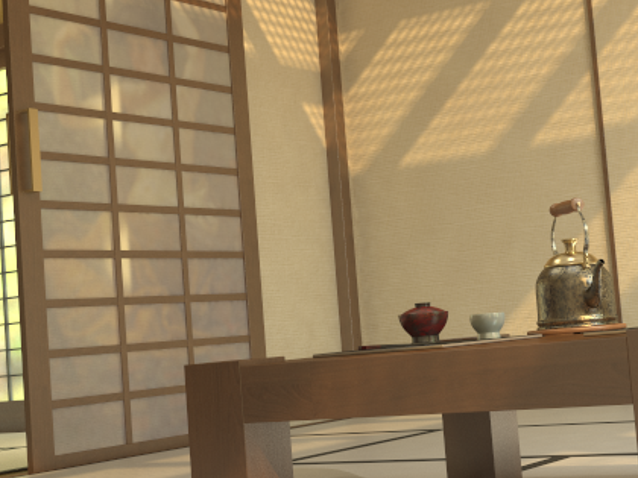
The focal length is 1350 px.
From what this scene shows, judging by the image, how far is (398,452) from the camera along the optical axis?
4249mm

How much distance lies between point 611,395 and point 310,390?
557mm

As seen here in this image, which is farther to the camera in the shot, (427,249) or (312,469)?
(427,249)

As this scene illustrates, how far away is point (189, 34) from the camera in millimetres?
5754

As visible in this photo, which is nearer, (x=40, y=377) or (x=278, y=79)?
(x=40, y=377)

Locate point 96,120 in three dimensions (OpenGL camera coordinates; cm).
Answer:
(-85, 46, -527)

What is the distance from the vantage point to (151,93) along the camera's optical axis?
553 centimetres

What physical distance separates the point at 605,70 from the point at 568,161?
44 cm

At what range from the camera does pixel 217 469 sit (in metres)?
2.43

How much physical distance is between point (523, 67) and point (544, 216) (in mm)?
695

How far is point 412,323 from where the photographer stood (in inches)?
104

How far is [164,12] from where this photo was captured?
5.65 meters

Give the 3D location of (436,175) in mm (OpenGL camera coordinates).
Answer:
(559, 303, -6378)

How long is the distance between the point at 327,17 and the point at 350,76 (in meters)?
0.31

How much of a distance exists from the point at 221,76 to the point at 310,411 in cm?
374

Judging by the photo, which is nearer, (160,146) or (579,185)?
(160,146)

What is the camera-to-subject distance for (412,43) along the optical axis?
21.2 ft

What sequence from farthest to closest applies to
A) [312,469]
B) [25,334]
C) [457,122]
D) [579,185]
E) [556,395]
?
[457,122], [579,185], [25,334], [312,469], [556,395]

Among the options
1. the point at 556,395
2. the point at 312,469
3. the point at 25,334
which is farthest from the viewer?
the point at 25,334

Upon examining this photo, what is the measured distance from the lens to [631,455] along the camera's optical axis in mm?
3503

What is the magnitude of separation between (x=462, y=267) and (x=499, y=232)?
0.83ft

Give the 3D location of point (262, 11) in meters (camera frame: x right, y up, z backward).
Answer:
(-0.26, 1.07, -6.34)

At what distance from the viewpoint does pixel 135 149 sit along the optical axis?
5.43m
